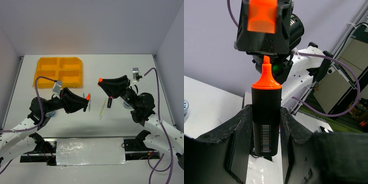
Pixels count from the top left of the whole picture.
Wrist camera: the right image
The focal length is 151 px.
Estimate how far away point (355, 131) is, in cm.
323.3
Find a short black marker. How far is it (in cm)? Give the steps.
Pixel: (266, 119)
Opposite edges: (266, 56), (266, 156)
Apparent span = 156 - 56 = 100 px
Real span ≈ 10.1 cm
Distance from the camera = focal length × real span / apparent span = 151 × 10.1 / 100 = 15.3 cm
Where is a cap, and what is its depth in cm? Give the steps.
Pixel: (261, 16)
Opposite edges: (248, 15), (276, 17)
Apparent span = √((276 - 248)² + (17 - 15)²) = 28 px
Real span ≈ 2.7 cm
Distance from the camera = focal length × real span / apparent span = 151 × 2.7 / 28 = 14.6 cm
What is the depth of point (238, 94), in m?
0.823
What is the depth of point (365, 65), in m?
2.765
